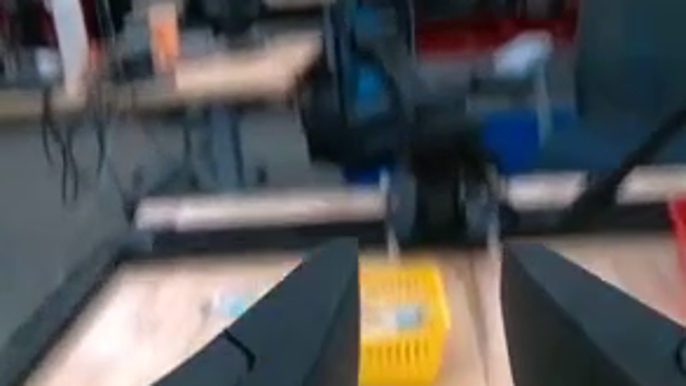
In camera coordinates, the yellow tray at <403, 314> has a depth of 61.9 centimetres.
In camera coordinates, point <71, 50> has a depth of 239.1 centimetres.
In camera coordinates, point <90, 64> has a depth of 233.1 centimetres.
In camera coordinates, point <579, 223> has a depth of 80.7 centimetres.
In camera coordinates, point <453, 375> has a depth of 60.4 centimetres.
